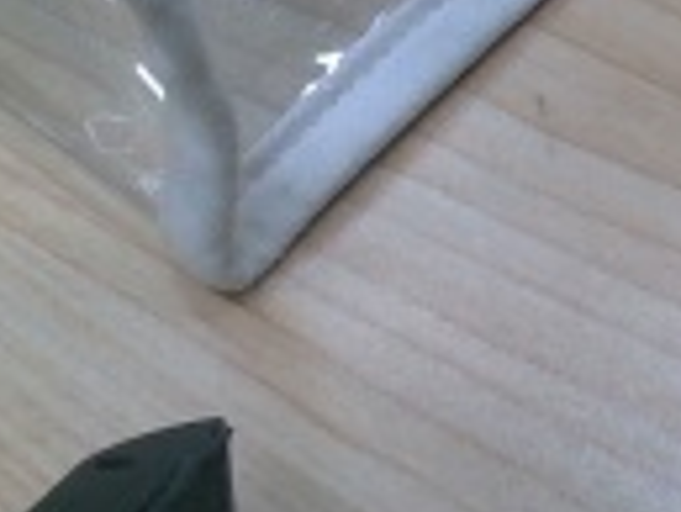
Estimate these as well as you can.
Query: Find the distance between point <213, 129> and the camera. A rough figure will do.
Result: 14cm
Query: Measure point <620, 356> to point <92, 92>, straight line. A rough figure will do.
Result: 7cm
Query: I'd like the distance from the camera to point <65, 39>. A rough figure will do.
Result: 16cm
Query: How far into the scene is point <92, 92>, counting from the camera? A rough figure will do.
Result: 15cm
